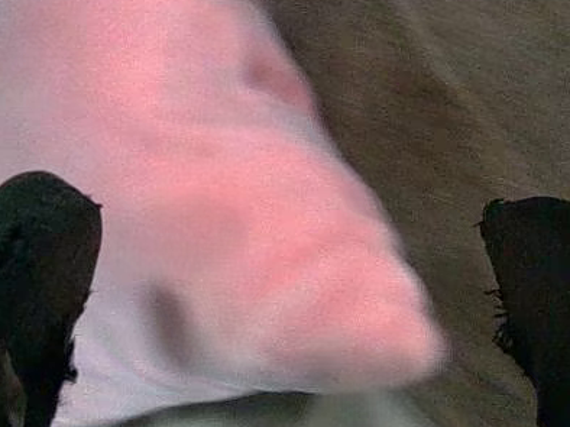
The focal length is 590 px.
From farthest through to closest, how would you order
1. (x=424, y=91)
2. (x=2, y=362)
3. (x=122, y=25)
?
(x=122, y=25) > (x=424, y=91) > (x=2, y=362)

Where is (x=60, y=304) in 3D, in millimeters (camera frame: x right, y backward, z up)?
(-32, -82, -13)

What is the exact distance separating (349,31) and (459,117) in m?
0.050

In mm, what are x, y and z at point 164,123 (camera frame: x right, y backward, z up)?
(-39, -186, 29)

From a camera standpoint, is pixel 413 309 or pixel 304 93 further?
pixel 304 93

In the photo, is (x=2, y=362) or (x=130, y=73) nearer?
(x=2, y=362)

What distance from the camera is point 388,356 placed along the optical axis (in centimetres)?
16.5

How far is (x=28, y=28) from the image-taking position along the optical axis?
21.3 cm

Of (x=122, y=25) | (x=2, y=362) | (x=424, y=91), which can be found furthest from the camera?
(x=122, y=25)

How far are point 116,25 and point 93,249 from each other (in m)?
0.122

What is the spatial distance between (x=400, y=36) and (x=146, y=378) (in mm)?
150

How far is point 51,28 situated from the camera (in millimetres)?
204

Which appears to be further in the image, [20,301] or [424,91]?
[424,91]

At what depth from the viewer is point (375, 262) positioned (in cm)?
17.6

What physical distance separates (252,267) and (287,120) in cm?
5.9

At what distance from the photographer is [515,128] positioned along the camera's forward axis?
146mm

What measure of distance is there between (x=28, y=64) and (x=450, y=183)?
15.5cm

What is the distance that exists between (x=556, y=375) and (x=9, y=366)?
0.231 feet

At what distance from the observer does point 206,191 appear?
0.180m

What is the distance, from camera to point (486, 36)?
145mm

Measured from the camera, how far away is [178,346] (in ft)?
0.630

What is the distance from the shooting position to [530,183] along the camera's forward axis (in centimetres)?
14.8

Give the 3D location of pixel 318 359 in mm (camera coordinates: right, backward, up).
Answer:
(9, -168, -40)
